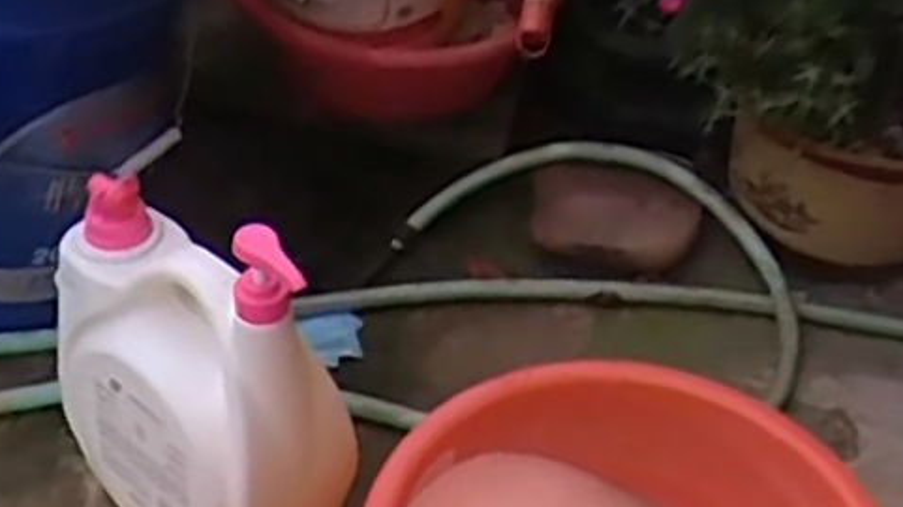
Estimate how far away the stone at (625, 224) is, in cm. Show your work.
Edge pixels: (532, 196), (697, 234)
Actual span ≈ 17.3 cm
Apparent span = √((697 − 532)² + (234 − 196)²) = 169 px
Focal length ≈ 1160 px
Depth = focal length × actual span ÷ apparent span = 1160 × 17.3 ÷ 169 = 118.7 cm
